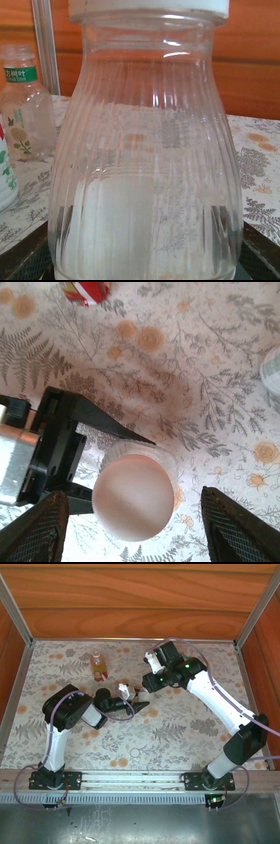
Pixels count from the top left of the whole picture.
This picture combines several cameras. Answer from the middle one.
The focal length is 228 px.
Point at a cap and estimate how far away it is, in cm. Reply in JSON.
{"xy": [132, 500], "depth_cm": 10.6}
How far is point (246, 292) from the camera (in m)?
0.318
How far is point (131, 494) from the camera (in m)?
0.107
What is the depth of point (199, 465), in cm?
30.1
